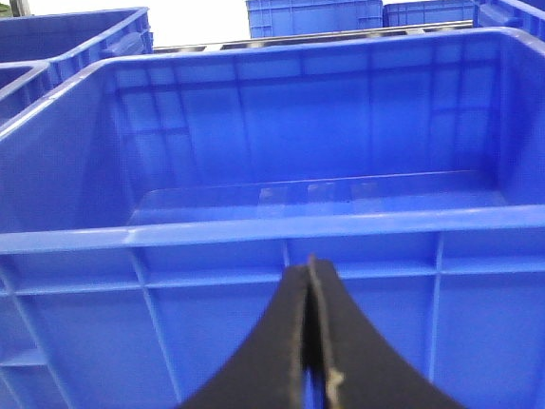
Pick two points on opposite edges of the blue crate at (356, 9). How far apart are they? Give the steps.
Actual size ≈ 39.5 cm
Opposite edges: (249, 19), (382, 8)
Size in the image = √((382 − 249)² + (19 − 8)²) = 133 px
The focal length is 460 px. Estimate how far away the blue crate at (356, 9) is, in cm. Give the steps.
Distance = focal length × actual size ÷ size in the image = 460 × 39.5 ÷ 133 = 136.6 cm
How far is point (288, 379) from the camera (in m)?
0.07
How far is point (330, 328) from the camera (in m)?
0.08
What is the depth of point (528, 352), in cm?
23.0
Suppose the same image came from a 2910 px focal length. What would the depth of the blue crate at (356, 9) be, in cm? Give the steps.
Distance = focal length × actual size ÷ size in the image = 2910 × 39.5 ÷ 133 = 864.2 cm
